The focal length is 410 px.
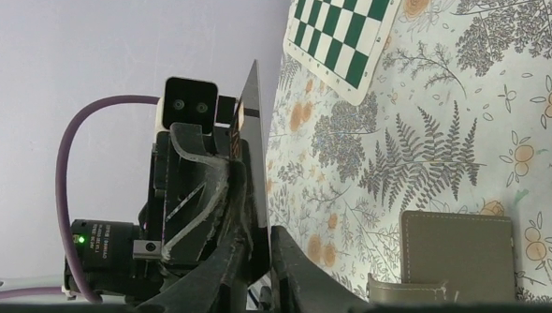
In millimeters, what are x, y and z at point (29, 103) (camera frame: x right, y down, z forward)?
(-429, -92, 691)

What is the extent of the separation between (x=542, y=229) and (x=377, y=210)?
0.167 m

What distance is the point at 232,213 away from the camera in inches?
7.28

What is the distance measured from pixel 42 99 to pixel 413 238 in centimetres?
68.2

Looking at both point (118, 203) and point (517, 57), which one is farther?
point (118, 203)

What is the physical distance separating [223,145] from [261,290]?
1.369 ft

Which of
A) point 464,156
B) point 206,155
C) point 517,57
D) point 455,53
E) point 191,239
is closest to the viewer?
point 191,239

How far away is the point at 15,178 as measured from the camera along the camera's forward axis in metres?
0.691

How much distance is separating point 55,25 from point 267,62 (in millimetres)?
385

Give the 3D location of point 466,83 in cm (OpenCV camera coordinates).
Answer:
(14.3, -5.4, 31.4)

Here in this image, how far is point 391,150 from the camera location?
389mm

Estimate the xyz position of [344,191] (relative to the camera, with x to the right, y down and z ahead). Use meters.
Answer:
(0.077, 0.040, 0.460)

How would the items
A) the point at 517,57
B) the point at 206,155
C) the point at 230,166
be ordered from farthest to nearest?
the point at 517,57 > the point at 206,155 > the point at 230,166

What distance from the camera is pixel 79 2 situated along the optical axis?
2.320 feet

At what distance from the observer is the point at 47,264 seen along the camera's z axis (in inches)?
28.19

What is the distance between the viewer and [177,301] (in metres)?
0.079

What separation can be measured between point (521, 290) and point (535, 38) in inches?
6.19

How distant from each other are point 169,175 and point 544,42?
0.814 feet

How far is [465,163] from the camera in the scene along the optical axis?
0.301m

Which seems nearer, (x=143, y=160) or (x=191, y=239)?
(x=191, y=239)

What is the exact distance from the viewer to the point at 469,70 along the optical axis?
0.313m

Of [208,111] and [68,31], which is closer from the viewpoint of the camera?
[208,111]

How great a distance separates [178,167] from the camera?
10.30 inches
